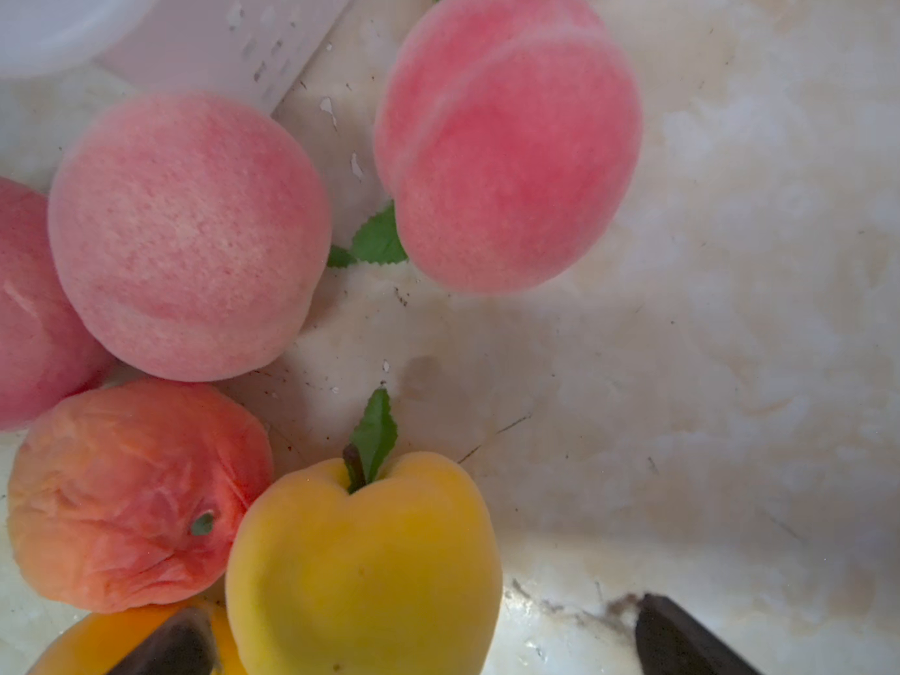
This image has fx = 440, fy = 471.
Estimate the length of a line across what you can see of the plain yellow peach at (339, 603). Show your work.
Real size: about 7.7 cm
Opposite edges: (227, 613), (502, 590)
Size in the image = sqrt((502 - 227)^2 + (613 - 590)^2) = 276 px
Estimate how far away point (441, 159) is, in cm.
11.7
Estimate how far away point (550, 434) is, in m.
0.178
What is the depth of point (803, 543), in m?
0.169
